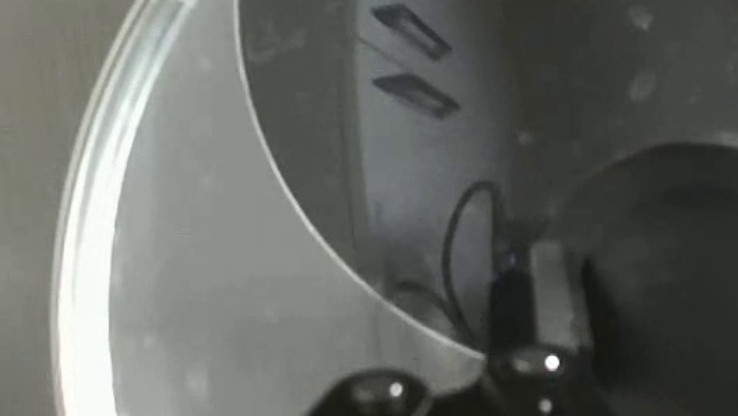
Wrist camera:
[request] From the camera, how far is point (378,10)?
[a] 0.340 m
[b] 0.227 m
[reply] b
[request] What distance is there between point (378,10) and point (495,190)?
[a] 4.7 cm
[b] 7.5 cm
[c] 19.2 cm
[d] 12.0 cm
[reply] a
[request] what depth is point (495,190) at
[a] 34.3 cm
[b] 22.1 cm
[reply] b
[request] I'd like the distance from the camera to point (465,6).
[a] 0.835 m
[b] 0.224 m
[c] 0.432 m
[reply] b
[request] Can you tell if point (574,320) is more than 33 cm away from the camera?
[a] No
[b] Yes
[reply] a
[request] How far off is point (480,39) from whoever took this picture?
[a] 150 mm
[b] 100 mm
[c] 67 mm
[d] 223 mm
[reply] d
